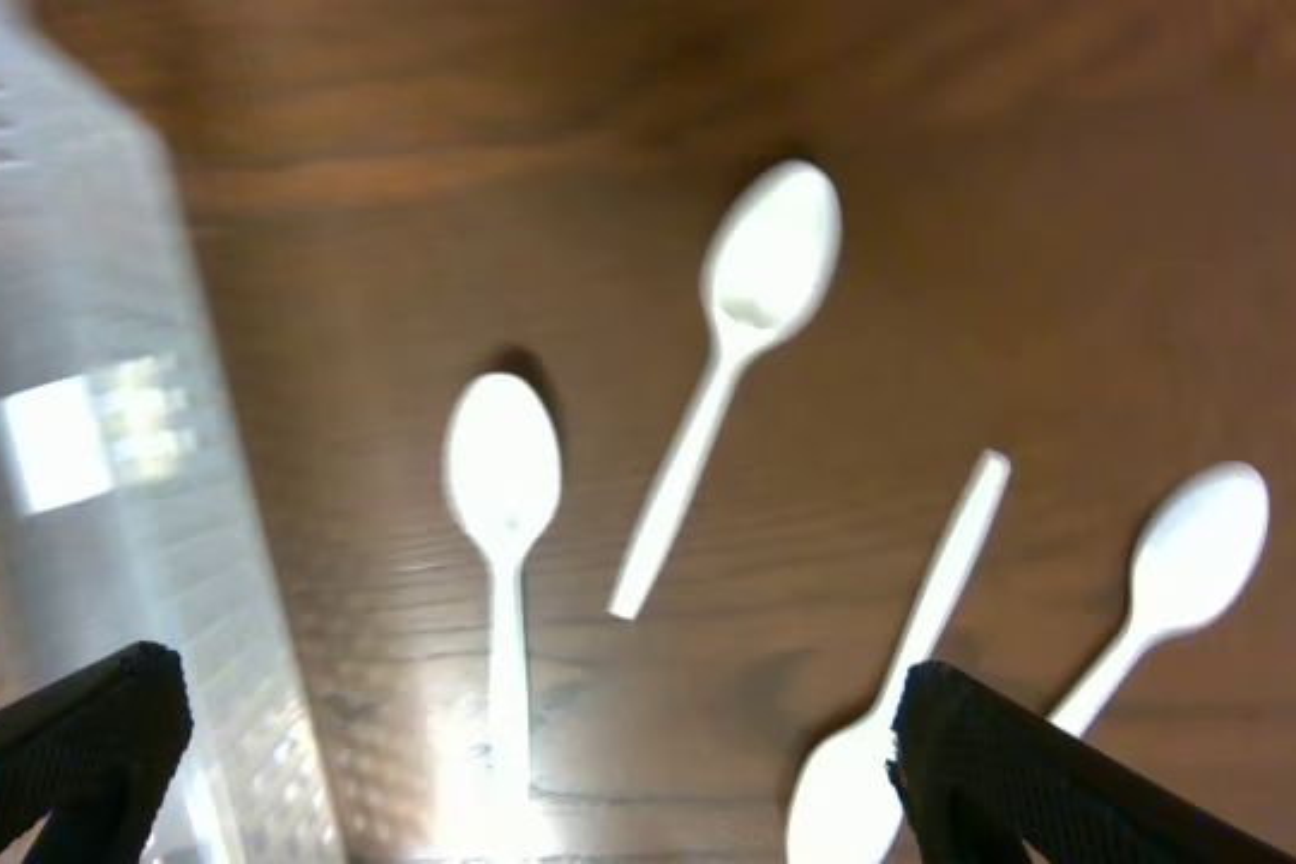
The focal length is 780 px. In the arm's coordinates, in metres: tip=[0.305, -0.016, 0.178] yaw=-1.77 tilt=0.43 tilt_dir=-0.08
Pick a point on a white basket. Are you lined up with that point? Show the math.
White basket: pixel (18, 519)
Spot straight below the gripper: (563, 524)
Gap right in the image ~ -0.207 m
Gap up in the image ~ -0.002 m
Image right, in the arm's axes = (cos(yaw), sin(yaw)) = (cos(-1.77), sin(-1.77)) = (-0.198, -0.980)
Image up, in the arm's axes = (-sin(yaw), cos(yaw)) = (0.980, -0.198)
Move = gap right * image right + gap up * image up = -0.207 * (-0.198, -0.980) + (-0.002) * (0.980, -0.198) = (0.039, 0.203) m
New position = tip + move = (0.305, -0.016) + (0.039, 0.203) = (0.344, 0.187) m
Distance to move = sqrt(0.039**2 + 0.203**2) = 0.207 m
Lined up (within 0.02 m)? 0.207 >= 0.02, so no
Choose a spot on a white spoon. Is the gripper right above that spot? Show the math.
White spoon: pixel (843, 814)
Spot straight below the gripper: (563, 524)
Gap right in the image ~ 0.101 m
Gap up in the image ~ -0.101 m
Image right, in the arm's axes = (cos(yaw), sin(yaw)) = (cos(-1.77), sin(-1.77)) = (-0.198, -0.980)
Image up, in the arm's axes = (-sin(yaw), cos(yaw)) = (0.980, -0.198)
Move = gap right * image right + gap up * image up = 0.101 * (-0.198, -0.980) + (-0.101) * (0.980, -0.198) = (-0.119, -0.079) m
New position = tip + move = (0.305, -0.016) + (-0.119, -0.079) = (0.186, -0.095) m
Distance to move = sqrt((-0.119)**2 + (-0.079)**2) = 0.143 m
Lined up (within 0.02 m)? 0.143 >= 0.02, so no
